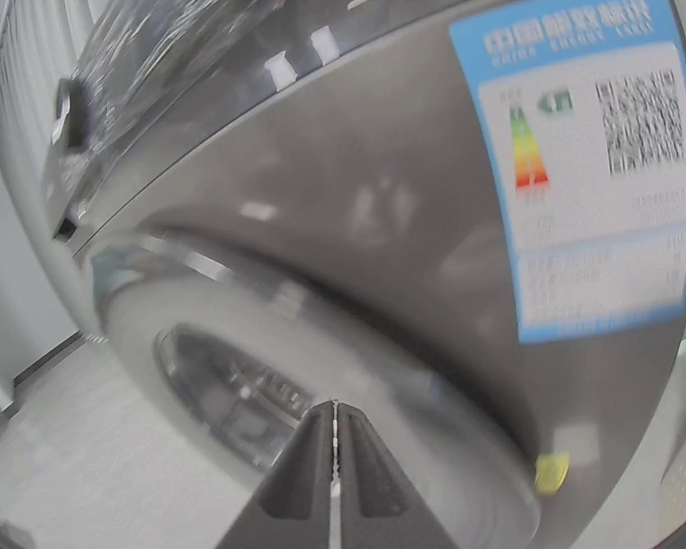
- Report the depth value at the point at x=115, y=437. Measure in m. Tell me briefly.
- 1.035 m, roughly.
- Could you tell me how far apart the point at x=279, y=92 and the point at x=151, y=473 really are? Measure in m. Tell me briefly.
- 1.247 m
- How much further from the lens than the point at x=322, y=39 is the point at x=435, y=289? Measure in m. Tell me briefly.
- 0.036 m.
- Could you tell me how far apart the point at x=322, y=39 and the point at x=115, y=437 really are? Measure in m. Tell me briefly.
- About 1.640 m.
